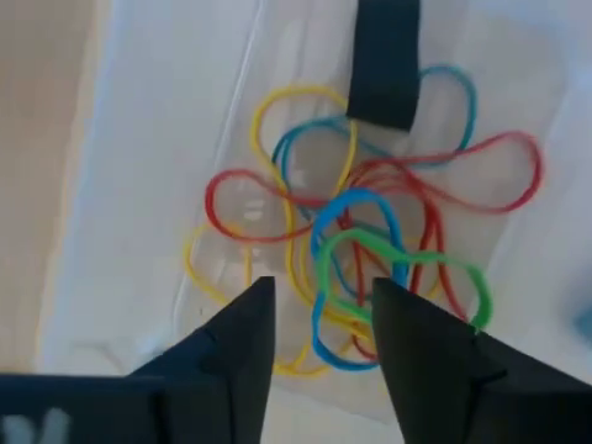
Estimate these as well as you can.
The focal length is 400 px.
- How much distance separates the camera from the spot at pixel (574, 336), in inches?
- About 6.5in
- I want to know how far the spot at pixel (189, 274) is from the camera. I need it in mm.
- About 169mm
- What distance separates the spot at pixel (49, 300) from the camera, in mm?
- About 176mm
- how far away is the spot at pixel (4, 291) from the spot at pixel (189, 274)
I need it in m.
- About 0.091m
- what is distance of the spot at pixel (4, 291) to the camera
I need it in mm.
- About 177mm
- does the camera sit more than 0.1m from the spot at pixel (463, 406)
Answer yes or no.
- No
